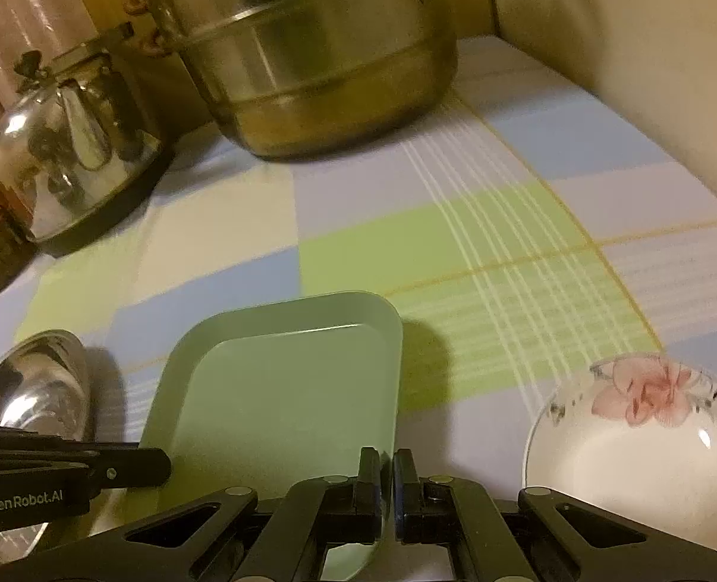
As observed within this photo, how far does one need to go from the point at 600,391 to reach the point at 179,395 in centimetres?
20.2

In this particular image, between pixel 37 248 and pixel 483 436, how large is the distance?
0.630 meters

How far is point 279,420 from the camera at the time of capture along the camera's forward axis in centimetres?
18.7

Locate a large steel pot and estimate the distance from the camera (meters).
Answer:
(313, 62), 0.320 meters

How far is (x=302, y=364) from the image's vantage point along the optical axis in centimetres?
20.3

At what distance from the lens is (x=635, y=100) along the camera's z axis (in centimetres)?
30.8

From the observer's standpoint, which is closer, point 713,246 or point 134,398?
point 713,246

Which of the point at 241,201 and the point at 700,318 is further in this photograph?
the point at 241,201

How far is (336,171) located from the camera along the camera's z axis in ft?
1.204

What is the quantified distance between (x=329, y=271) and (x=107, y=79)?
1.203 feet

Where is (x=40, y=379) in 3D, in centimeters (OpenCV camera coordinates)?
(-25.3, 6.0, 28.0)

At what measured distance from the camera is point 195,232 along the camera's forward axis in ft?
1.224

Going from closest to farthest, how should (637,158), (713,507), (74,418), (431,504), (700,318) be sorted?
(431,504)
(713,507)
(700,318)
(74,418)
(637,158)

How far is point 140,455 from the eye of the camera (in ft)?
0.598

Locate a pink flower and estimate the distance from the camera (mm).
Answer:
(646, 392), 158 mm

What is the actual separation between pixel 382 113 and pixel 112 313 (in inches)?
11.14

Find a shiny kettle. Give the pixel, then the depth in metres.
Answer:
(75, 138), 0.359 metres

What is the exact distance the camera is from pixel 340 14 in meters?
0.294

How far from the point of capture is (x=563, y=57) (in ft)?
1.313

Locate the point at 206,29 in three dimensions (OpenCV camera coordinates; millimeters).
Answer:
(-129, -226, 313)
